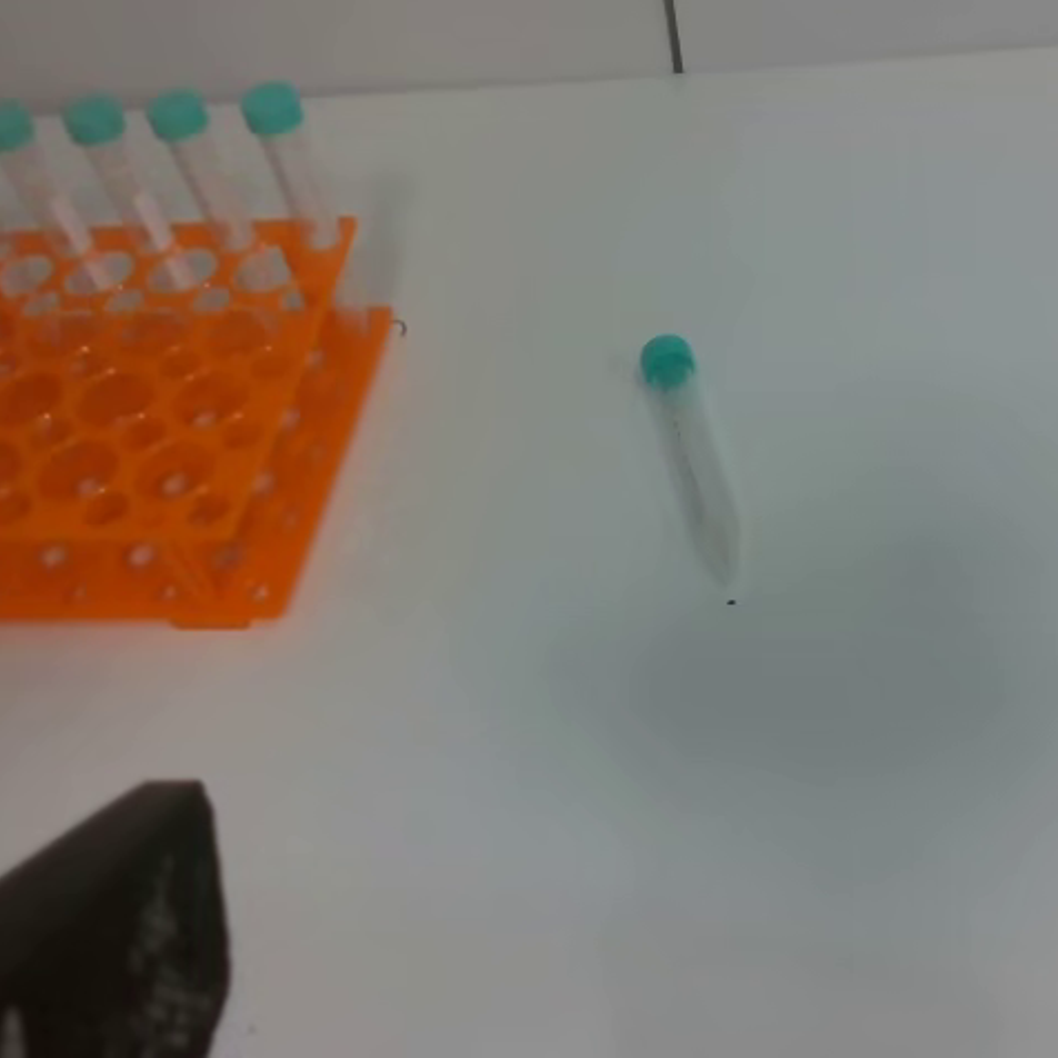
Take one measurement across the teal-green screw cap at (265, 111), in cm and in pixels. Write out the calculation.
True size ≈ 2.1 cm
Endpoints: (244, 118), (299, 100)
Apparent size = √((299 − 244)² + (118 − 100)²) = 58 px
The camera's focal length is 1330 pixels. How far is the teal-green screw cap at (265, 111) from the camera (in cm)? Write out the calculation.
Depth = focal length × true size / apparent size = 1330 × 2.1 / 58 = 48.2 cm
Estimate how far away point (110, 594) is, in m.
0.493
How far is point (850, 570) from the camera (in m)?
0.478
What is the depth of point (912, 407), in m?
0.528
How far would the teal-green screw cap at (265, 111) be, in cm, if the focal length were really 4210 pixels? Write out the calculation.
Depth = focal length × true size / apparent size = 4210 × 2.1 / 58 = 152.4 cm
